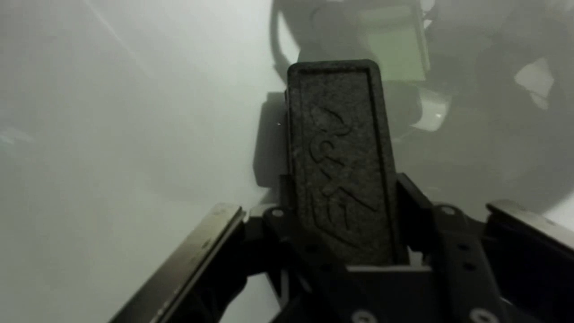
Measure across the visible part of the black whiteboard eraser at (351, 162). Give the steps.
Physical span ≈ 4.9 cm
Endpoints: (289, 172), (392, 157)
Span in the image = sqrt((392 - 289)^2 + (172 - 157)^2) = 104 px
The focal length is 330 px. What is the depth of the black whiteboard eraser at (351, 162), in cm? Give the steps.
Distance from the camera = focal length * physical span / span in the image = 330 * 4.9 / 104 = 15.5 cm
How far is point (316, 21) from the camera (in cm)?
22.7
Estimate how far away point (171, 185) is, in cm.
20.6
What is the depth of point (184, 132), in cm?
21.3
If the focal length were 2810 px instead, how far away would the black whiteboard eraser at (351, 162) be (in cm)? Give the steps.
Distance from the camera = focal length * physical span / span in the image = 2810 * 4.9 / 104 = 132.4 cm
